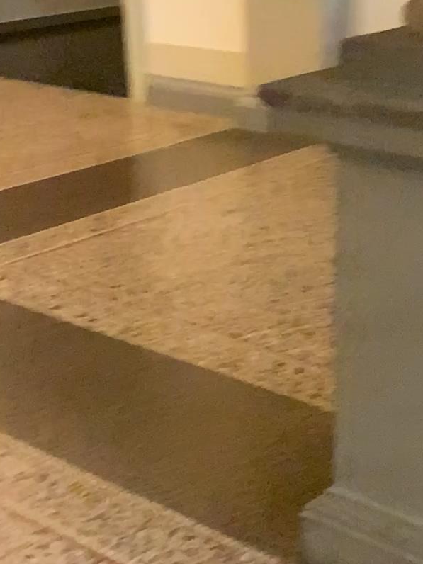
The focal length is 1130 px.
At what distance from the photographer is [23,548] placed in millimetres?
2188

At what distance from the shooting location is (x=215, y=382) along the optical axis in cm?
284

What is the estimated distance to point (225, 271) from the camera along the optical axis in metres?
3.63

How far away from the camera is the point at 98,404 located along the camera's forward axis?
9.01ft

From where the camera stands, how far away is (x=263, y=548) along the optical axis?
2163 millimetres

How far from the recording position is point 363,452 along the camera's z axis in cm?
191

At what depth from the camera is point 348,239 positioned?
179cm

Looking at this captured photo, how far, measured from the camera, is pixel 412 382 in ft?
5.91
